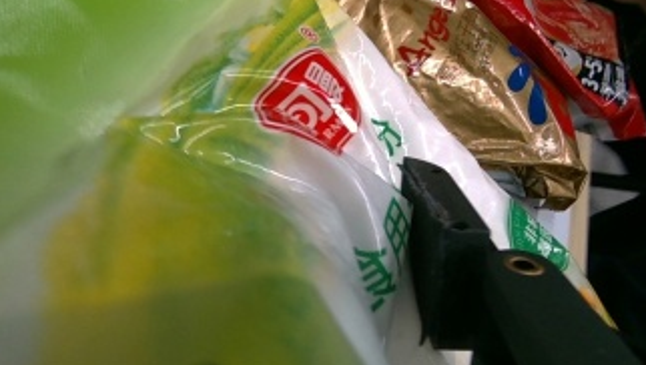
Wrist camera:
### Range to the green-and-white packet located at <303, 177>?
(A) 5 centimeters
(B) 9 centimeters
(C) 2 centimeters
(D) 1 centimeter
B

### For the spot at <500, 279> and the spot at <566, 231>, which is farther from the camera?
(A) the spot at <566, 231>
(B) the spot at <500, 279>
A

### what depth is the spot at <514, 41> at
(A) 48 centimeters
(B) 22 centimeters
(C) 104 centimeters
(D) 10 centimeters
B

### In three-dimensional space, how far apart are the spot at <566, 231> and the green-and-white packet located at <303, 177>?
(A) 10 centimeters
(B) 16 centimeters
B

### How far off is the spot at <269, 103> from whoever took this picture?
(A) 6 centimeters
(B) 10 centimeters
B

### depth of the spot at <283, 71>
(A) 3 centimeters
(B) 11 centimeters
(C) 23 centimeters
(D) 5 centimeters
B

